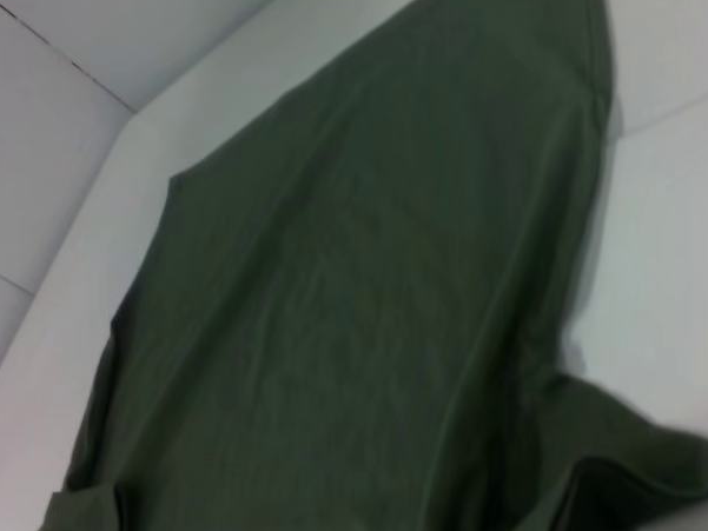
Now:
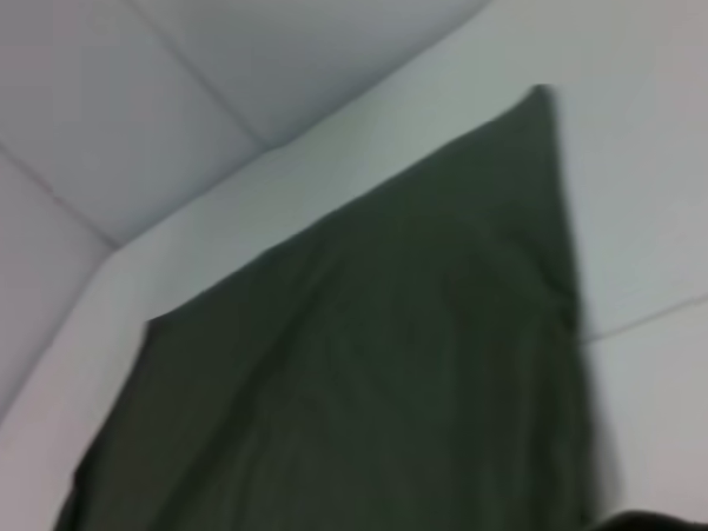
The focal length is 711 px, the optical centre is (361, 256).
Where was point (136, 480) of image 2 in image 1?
[172, 323]
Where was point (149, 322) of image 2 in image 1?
[174, 177]
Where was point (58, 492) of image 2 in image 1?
[101, 341]
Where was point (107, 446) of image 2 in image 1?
[143, 296]
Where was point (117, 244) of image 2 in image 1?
[133, 109]
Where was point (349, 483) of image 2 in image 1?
[374, 302]
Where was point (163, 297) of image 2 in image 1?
[183, 154]
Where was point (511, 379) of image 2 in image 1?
[535, 187]
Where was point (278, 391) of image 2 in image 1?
[302, 228]
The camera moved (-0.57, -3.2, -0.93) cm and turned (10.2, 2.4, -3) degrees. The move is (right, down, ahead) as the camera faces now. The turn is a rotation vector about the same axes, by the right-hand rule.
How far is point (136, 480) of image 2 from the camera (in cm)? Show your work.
Match in image 1: (172, 323)
Lens distortion: small
Without the rotation = (172, 323) rotated by (-10.2, -2.4, 3) degrees = (126, 445)
Parallax in y = 445 - 480 = -35 px
Pixels from centre = 445 - 256 = 189 px
Depth = (focal length * move down - pixels from centre * move ahead) / parallax = (711 * (-3.2) - 189 * (-0.93)) / (-35) = (-2275.2 - (-175.77)) / (-35) = -2099.43 / (-35) = 60.0 cm
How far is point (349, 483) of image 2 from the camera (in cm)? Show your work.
Match in image 1: (374, 302)
Lens distortion: small
Without the rotation = (374, 302) rotated by (-10.2, -2.4, 3) degrees = (338, 432)
Parallax in y = 432 - 483 = -51 px
Pixels from centre = 432 - 256 = 176 px
Depth = (focal length * move down - pixels from centre * move ahead) / parallax = (711 * (-3.2) - 176 * (-0.93)) / (-51) = (-2275.2 - (-163.68)) / (-51) = -2111.52 / (-51) = 41.4 cm
